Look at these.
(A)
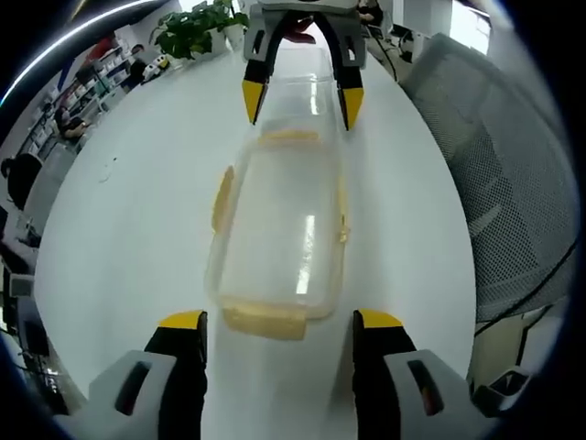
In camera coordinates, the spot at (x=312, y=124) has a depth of 223 mm.
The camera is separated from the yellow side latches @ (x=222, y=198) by 184 mm.
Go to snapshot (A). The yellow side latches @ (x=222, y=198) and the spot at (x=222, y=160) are 59 mm apart.
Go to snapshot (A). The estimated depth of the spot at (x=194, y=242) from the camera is 172 mm.
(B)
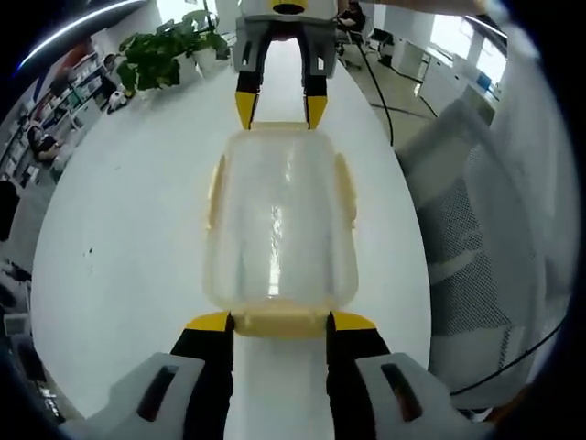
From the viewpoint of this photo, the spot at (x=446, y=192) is 233 mm away.
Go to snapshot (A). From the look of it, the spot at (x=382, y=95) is 251 mm from the camera.
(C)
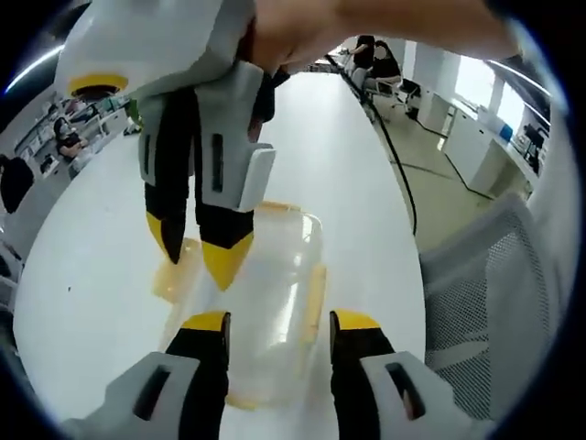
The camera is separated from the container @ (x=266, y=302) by 200 mm.
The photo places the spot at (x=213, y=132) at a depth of 69 mm.
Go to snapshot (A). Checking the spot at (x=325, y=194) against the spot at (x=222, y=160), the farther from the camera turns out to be the spot at (x=222, y=160).
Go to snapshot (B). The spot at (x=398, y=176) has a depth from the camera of 280 mm.
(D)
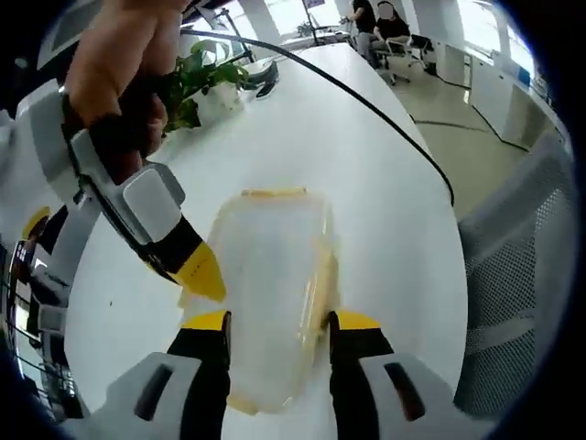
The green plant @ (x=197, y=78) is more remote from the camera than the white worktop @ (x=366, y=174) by 136 mm.
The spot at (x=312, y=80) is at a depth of 519 mm.
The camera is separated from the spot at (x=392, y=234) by 190 mm.
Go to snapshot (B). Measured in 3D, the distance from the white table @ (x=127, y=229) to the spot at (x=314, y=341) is 340 mm.
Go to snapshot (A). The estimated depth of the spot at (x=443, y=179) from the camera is 168 mm.
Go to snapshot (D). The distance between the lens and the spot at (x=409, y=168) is 226 mm.
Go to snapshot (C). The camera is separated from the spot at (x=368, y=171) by 345 mm.
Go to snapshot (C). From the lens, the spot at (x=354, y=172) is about 342 mm away.
